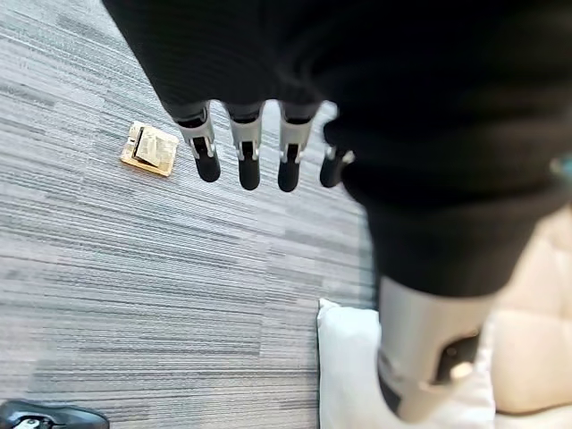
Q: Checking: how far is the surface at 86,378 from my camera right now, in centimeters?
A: 50.3 cm
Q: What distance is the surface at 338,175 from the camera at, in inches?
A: 5.8 in
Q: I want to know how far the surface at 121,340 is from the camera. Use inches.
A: 21.3 in
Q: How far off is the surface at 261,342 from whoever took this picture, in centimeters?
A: 69.3 cm
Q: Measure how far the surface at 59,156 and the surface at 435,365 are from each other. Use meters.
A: 0.693 m
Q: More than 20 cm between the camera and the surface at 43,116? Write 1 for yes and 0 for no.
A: 1
